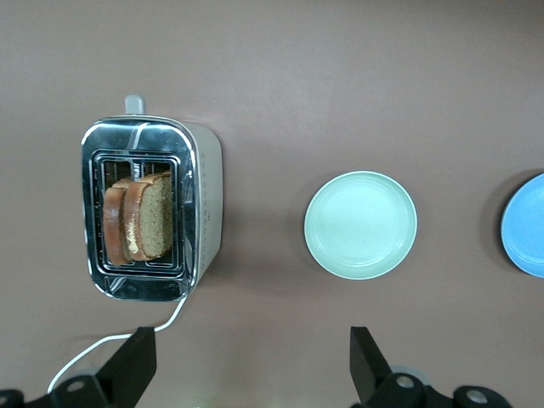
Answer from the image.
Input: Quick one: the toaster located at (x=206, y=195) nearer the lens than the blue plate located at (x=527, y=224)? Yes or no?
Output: Yes
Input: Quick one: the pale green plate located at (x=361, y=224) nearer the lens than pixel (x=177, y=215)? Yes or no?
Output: No
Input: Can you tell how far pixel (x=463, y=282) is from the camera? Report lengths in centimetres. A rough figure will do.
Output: 62 cm
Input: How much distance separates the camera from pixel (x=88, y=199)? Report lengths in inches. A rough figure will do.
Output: 17 in
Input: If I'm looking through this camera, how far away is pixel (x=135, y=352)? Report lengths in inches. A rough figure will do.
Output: 5 in
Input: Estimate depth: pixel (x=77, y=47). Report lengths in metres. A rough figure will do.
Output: 0.56 m
